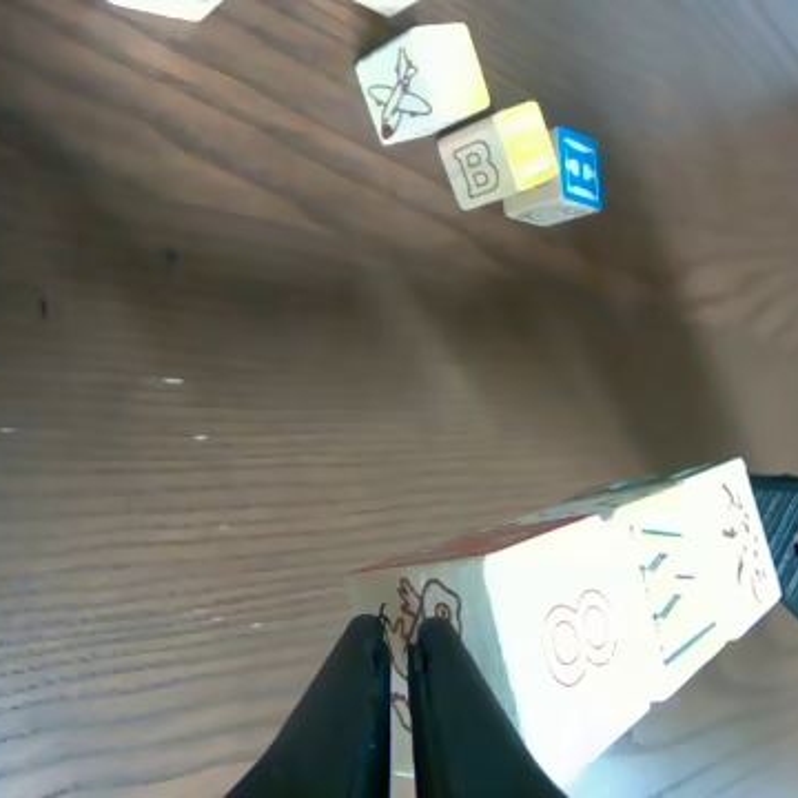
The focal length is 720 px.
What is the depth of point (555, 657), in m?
0.097
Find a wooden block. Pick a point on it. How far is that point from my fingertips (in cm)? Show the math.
Where the fingertips would meet: pixel (394, 655), depth ≈ 9.5 cm
Wooden block: pixel (497, 154), depth ≈ 26.4 cm
Forward = object depth − fingertip depth = 26.4 − 9.5 = 16.9 cm
Right of the fingertips ≈ 3.6 cm
Down from the fingertips ≈ -12.4 cm
Straight-line distance = √(forward² + right² + down²) = √(16.9² + 3.6² + (-12.4)²) = 21.3 cm
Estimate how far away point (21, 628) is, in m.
0.169
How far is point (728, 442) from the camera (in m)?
0.447
